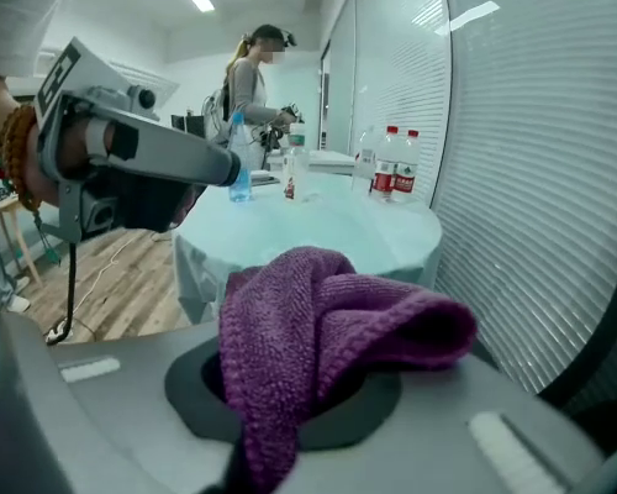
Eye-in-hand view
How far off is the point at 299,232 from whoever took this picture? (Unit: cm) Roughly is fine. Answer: 36cm.
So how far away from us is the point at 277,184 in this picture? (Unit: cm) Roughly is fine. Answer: 66cm.
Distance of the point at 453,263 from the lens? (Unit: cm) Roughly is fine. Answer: 57cm.
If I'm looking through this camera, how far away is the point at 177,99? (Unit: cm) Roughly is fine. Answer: 289cm.
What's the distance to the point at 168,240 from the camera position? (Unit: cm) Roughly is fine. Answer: 151cm.
